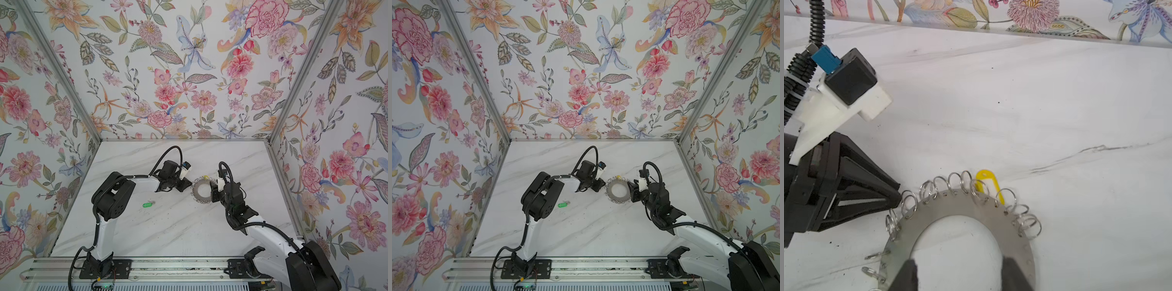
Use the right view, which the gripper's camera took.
What side-to-side motion aligns the claw with the disc at (969, 206)?
Answer:
15 mm to the right
How far must you still advance to be level with the yellow tag at (985, 176)?
Answer:
about 176 mm
What is the projected distance from the fingertips to the disc at (969, 206) along the approach direction?
Answer:
about 145 mm
Left or right of the gripper: the yellow tag at (985, 176)?
Answer:
right
